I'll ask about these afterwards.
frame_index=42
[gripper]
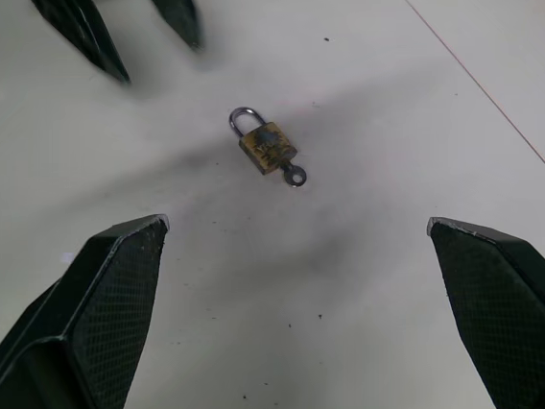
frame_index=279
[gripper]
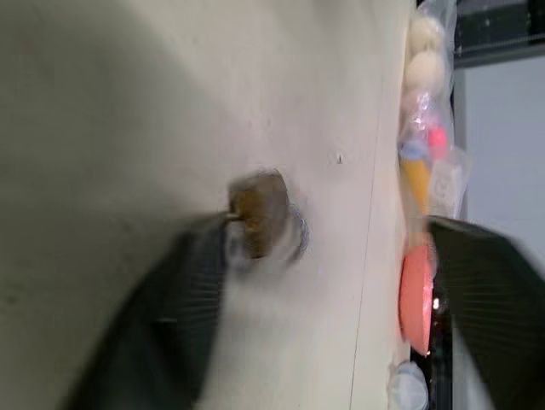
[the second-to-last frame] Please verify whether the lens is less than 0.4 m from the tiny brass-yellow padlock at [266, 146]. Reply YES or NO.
YES
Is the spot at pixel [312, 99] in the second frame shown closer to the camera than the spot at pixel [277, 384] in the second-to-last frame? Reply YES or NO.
NO
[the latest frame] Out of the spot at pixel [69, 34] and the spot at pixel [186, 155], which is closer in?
the spot at pixel [69, 34]
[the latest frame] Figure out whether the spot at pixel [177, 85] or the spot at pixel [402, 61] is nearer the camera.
the spot at pixel [177, 85]
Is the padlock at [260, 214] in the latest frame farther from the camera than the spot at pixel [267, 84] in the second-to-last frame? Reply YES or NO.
NO
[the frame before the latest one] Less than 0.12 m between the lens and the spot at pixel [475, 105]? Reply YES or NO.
NO
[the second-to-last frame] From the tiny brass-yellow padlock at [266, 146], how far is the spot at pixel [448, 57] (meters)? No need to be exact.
about 0.18 m
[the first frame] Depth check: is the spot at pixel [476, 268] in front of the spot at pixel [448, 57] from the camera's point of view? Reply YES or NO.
YES
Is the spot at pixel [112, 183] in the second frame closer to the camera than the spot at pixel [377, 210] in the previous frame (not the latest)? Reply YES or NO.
YES
